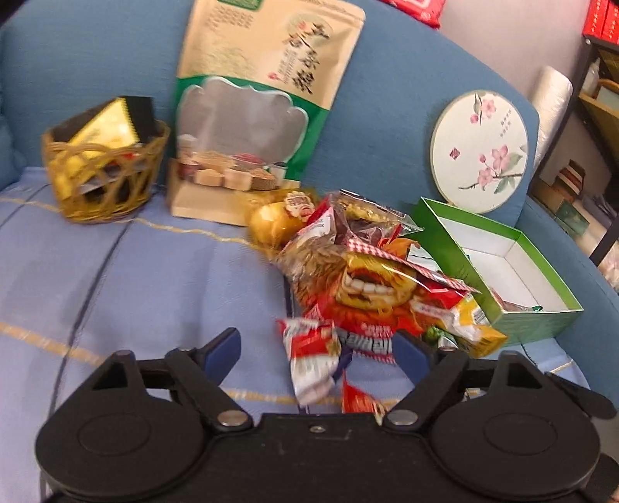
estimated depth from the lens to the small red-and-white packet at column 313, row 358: 17.2 cm.
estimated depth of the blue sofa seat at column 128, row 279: 18.8 cm.
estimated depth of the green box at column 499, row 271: 44.6 cm.
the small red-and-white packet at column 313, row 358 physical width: 3.3 cm.
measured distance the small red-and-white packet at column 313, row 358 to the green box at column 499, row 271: 43.0 cm.
